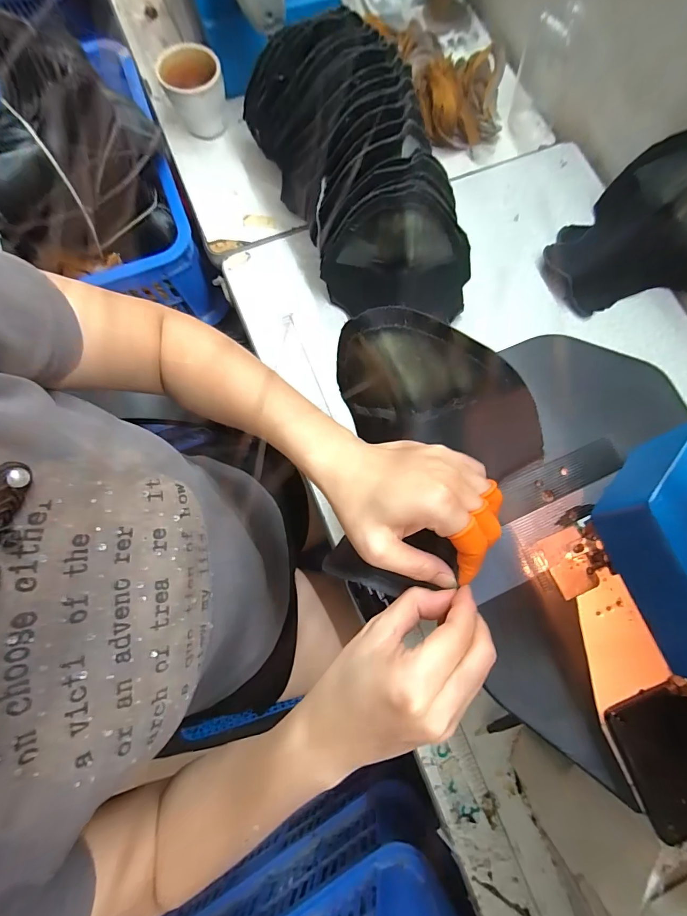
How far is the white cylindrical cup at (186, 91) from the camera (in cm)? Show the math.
Edges: (171, 46), (222, 133)
Physical size ≈ 13.9 cm
Size in pixels = √((222 − 171)² + (133 − 46)²) = 101 px
Focal length ≈ 380 px
Distance = focal length × physical size ÷ size in pixels = 380 × 13.9 ÷ 101 = 52.3 cm
